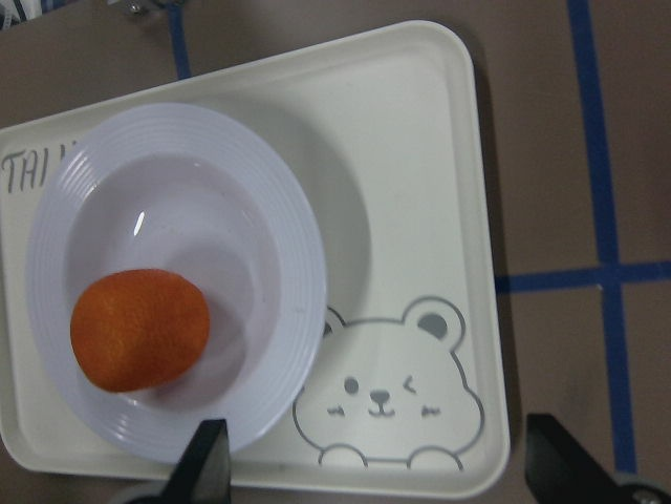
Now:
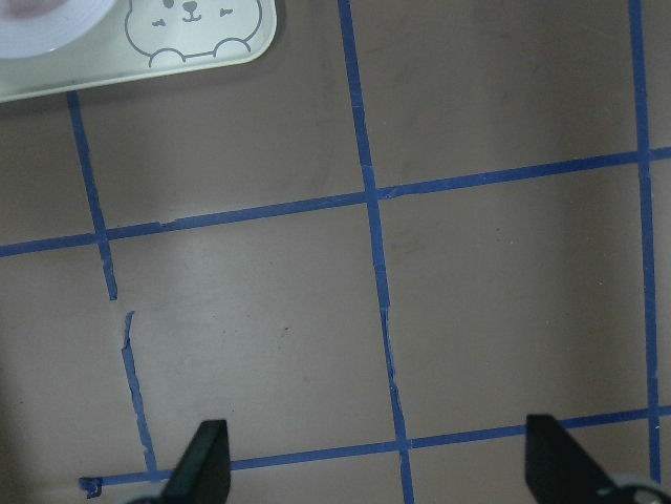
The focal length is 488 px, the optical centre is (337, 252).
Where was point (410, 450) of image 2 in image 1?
out of view
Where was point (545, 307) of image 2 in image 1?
out of view
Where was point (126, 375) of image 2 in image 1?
out of view
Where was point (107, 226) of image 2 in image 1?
out of view
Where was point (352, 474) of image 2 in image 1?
out of view
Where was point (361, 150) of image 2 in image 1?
out of view
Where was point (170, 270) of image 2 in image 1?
out of view
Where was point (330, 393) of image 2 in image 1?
out of view
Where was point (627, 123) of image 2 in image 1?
out of view
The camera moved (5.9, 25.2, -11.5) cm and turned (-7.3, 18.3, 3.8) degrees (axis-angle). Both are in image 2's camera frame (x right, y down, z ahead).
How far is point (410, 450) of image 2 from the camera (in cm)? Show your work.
In image 1: out of view, so can't triangulate
Estimated depth ≈ 46.7 cm
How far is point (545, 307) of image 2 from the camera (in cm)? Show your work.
In image 1: out of view, so can't triangulate
Estimated depth ≈ 44.1 cm
